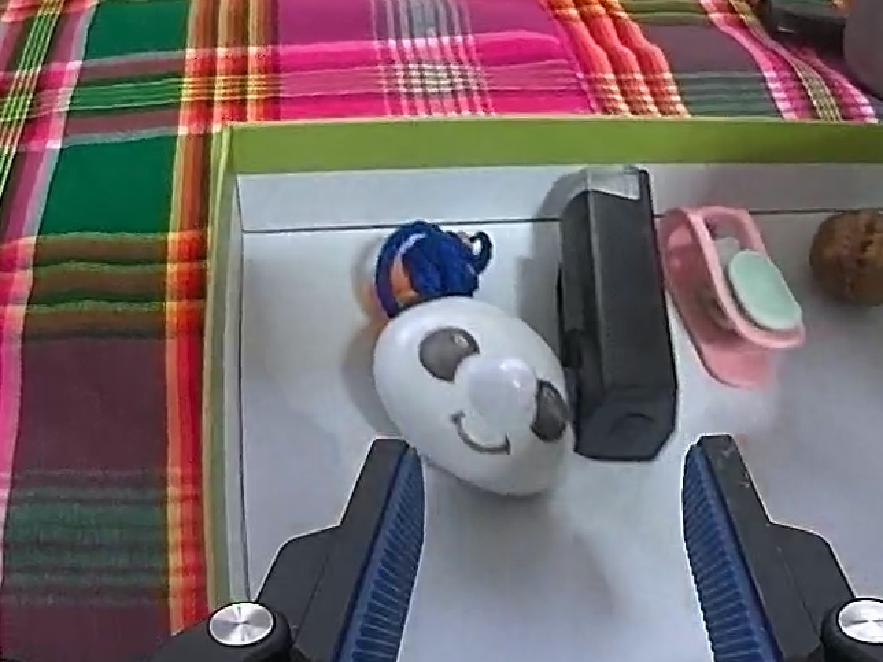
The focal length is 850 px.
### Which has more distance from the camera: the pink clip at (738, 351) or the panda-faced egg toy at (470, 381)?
pink clip

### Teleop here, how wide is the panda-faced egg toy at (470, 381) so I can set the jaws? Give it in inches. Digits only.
1.7

